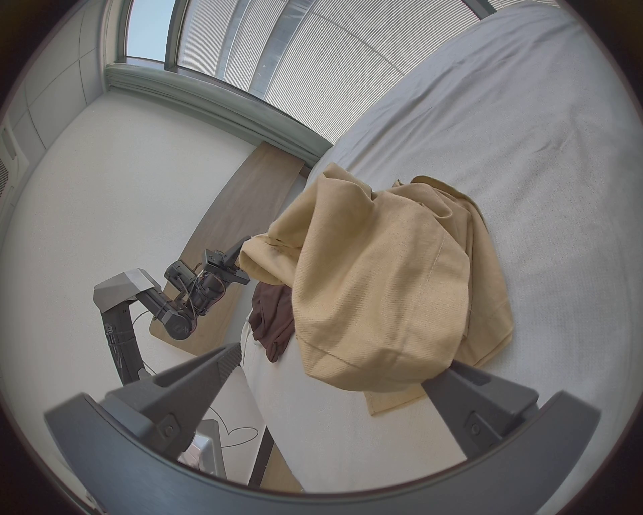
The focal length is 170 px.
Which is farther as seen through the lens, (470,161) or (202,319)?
(202,319)

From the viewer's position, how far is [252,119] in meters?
0.998

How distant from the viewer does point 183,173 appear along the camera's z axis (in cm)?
90.5

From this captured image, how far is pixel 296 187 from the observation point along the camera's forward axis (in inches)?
49.36

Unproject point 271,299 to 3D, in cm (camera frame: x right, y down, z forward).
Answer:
(-14.3, 11.9, 48.0)

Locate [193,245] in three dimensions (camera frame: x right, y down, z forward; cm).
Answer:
(-70.6, -6.6, 82.6)

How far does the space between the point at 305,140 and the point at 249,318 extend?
48.32 inches

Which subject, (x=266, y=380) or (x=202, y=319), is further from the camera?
(x=202, y=319)

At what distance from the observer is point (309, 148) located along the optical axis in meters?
1.177

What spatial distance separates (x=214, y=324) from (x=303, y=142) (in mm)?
1317

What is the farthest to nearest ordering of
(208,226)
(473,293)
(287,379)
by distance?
1. (208,226)
2. (287,379)
3. (473,293)

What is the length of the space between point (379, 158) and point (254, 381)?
0.765m

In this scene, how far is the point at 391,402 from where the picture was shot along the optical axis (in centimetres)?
13.9

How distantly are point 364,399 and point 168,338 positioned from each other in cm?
97.6

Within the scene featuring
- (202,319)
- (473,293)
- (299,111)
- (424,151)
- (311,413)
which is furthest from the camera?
(299,111)

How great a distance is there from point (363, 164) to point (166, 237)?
106.3cm

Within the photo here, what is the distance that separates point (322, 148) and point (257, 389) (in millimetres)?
1442

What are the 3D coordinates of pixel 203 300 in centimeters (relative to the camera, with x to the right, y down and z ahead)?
(-25.2, 9.0, 32.2)

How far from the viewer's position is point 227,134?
1.141 meters

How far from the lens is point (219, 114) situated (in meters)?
0.963

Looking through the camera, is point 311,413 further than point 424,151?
No

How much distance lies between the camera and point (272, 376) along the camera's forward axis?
378 millimetres

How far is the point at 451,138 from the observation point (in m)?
0.203
